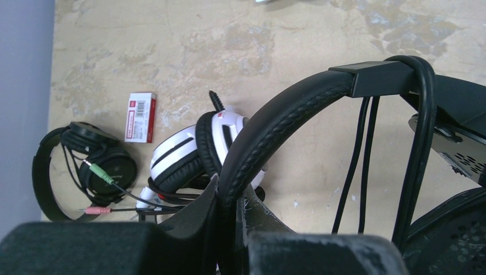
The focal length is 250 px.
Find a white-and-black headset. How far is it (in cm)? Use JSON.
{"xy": [189, 154], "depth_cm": 25.5}
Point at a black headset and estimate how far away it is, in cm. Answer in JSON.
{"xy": [81, 137], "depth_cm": 32.6}
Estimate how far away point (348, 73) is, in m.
0.094
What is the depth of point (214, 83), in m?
0.362
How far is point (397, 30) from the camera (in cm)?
31.6
